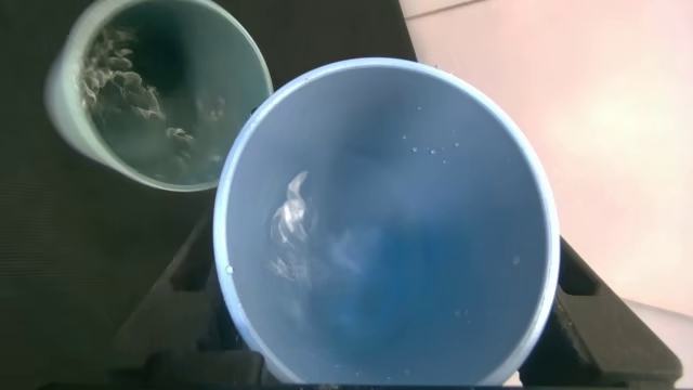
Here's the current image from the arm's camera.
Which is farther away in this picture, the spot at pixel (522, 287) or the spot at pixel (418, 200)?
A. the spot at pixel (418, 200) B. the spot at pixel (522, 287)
A
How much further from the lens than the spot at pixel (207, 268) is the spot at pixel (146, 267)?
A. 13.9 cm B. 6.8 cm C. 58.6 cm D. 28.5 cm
A
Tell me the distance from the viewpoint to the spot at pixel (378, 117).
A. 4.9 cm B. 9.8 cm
B
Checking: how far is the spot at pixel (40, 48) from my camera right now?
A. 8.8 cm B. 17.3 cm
B
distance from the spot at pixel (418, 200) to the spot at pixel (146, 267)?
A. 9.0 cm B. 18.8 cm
B
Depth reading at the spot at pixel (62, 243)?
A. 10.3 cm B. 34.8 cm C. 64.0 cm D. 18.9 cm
D
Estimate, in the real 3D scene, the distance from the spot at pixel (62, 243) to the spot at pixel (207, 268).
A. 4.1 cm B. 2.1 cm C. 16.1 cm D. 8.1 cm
C
